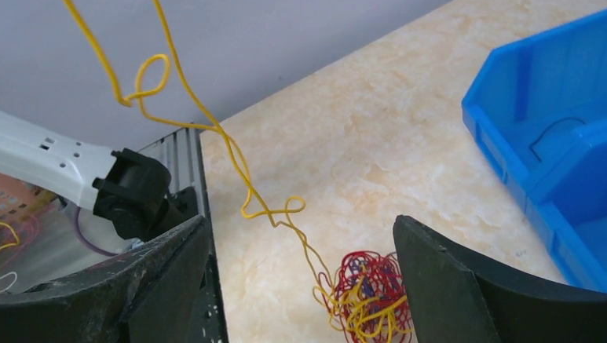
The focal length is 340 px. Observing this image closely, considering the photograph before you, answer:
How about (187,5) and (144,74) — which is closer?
(187,5)

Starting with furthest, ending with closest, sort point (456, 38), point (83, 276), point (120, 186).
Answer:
1. point (456, 38)
2. point (120, 186)
3. point (83, 276)

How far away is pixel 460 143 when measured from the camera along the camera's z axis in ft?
1.429

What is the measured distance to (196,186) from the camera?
0.585m

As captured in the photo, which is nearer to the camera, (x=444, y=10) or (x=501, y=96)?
(x=501, y=96)

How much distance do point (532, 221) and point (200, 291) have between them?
38.0cm

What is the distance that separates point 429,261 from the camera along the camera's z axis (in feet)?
0.351

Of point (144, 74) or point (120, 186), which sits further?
point (144, 74)

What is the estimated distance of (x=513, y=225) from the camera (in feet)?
1.114

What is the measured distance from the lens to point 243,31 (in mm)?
655

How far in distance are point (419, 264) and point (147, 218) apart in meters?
0.380

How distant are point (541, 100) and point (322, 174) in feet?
0.945

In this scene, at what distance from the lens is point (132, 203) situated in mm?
397

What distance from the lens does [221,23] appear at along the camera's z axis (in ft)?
2.086

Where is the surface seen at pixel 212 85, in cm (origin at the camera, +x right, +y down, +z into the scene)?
(-18.6, -17.6, 70.1)

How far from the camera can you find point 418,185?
0.416m

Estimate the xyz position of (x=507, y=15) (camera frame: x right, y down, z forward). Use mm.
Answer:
(357, -273, 582)

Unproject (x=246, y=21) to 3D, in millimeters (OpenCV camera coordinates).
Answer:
(-107, -283, 646)

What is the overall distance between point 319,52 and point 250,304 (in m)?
0.530

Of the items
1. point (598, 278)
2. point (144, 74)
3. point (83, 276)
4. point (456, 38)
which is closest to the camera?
point (83, 276)

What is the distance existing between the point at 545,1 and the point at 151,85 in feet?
2.389

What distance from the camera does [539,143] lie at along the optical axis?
386mm

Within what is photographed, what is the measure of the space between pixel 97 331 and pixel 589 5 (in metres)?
0.732
